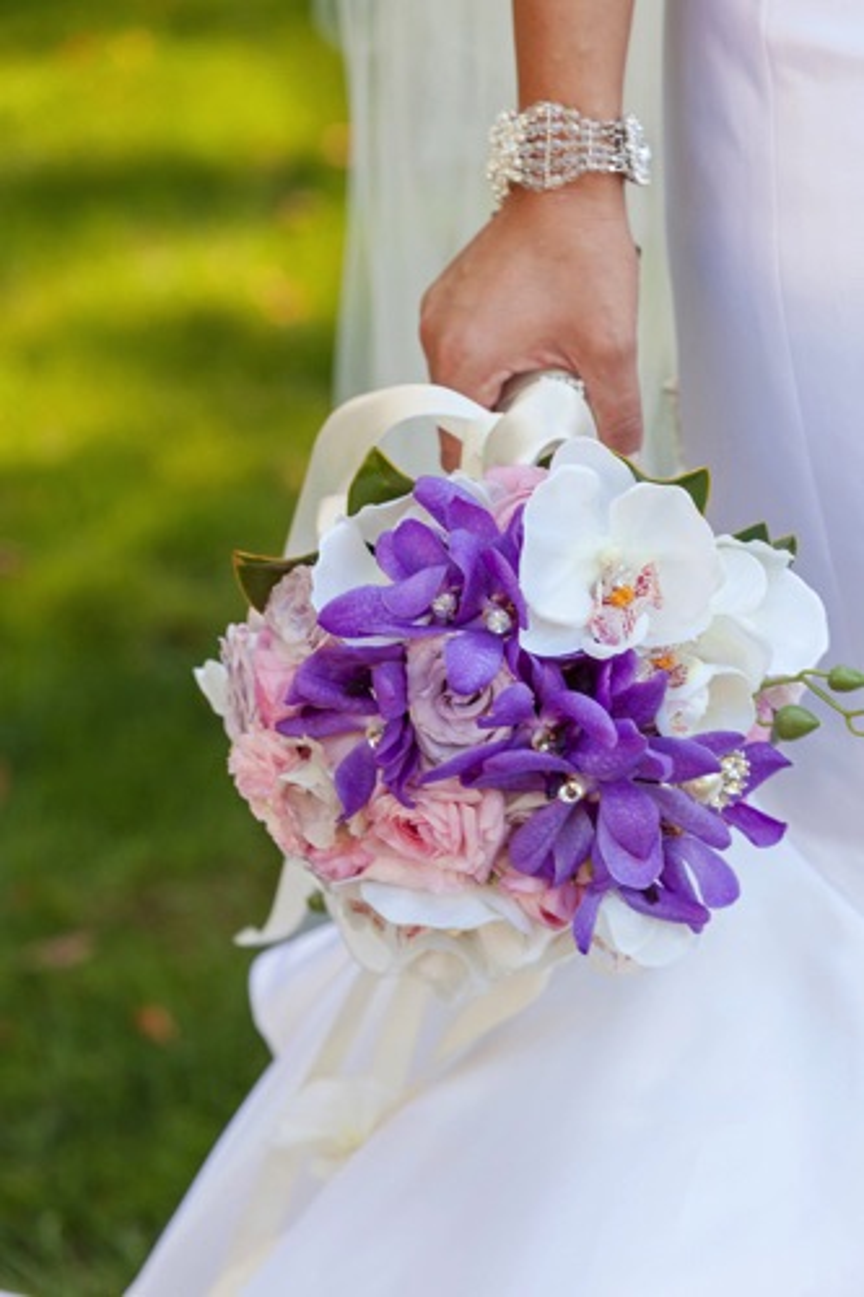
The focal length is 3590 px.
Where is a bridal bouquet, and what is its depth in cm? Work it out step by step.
Pixel: (517, 701)
Edges: (232, 774), (823, 629)
Size in pixels = √((823 − 232)² + (774 − 629)²) = 609 px
Real size ≈ 22.0 cm
Distance = focal length × real size / size in pixels = 3590 × 22.0 / 609 = 129.7 cm
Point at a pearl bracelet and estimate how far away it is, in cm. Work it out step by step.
Pixel: (561, 149)
Edges: (491, 151), (647, 146)
Size in pixels = √((647 − 491)² + (151 − 146)²) = 156 px
Real size ≈ 6.5 cm
Distance = focal length × real size / size in pixels = 3590 × 6.5 / 156 = 149.6 cm
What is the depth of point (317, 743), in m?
1.331
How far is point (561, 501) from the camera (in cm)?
127.6
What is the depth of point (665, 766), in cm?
126.5
